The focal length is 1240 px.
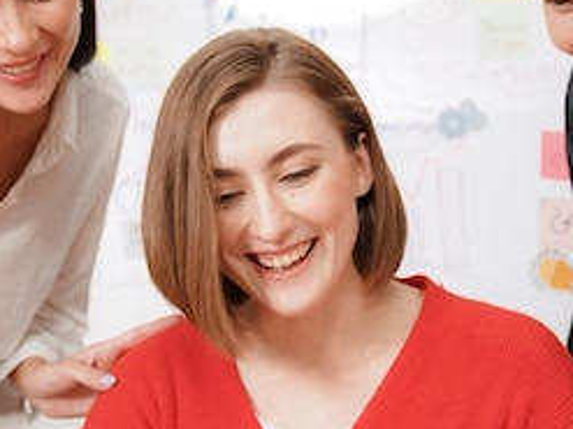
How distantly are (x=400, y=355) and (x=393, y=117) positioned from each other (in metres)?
0.84

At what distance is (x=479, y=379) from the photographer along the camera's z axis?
3.81ft

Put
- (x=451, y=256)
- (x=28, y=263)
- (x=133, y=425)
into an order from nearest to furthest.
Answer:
(x=133, y=425)
(x=28, y=263)
(x=451, y=256)

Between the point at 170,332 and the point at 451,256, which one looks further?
the point at 451,256

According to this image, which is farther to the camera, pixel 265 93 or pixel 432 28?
pixel 432 28

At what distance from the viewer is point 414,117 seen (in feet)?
6.46

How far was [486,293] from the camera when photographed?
1.94m

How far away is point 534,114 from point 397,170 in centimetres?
23

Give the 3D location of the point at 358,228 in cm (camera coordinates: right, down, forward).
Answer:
(7, 1, 129)

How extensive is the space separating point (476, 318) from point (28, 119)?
54 centimetres

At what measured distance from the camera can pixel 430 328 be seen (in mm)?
1205

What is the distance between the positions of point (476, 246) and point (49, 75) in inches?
35.0

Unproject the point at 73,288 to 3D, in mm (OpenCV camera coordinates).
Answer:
(-269, 94, 1555)

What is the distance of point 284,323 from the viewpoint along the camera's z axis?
128 centimetres

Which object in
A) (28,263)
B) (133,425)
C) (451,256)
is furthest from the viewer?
(451,256)

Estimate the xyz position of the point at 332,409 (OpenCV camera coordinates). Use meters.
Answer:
(0.04, 0.19, 1.21)

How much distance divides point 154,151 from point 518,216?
88cm

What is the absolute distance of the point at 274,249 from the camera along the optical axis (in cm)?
120

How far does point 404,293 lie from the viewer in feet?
4.26

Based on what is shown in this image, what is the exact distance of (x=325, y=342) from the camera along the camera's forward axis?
126 cm

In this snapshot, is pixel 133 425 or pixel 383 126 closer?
pixel 133 425

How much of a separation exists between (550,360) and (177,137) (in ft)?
1.36

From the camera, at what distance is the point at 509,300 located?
6.36 ft
